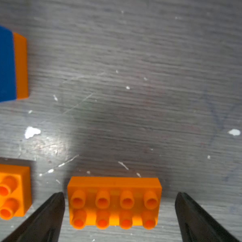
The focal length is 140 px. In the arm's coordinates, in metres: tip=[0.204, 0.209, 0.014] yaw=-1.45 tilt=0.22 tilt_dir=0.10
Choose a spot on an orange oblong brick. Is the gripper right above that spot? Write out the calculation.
Orange oblong brick: at (114, 202)
Going straight down, the gripper lands at: (124, 198)
Offset right in the picture ≈ -0.007 m
Offset up in the picture ≈ 0.002 m
Picture right, in the arm's axes = (cos(yaw), sin(yaw)) = (cos(-1.45), sin(-1.45)) = (0.121, -0.993)
Picture up, in the arm's axes = (-sin(yaw), cos(yaw)) = (0.993, 0.121)
Move = offset right × picture right + offset up × picture up = -0.007 × (0.121, -0.993) + 0.002 × (0.993, 0.121) = (0.001, 0.007) m
New position = tip + move = (0.204, 0.209) + (0.001, 0.007) = (0.205, 0.216) m
Length of the move = √(0.001² + 0.007²) = 0.007 m
Lined up (within 0.02 m)? 0.007 < 0.02, so yes
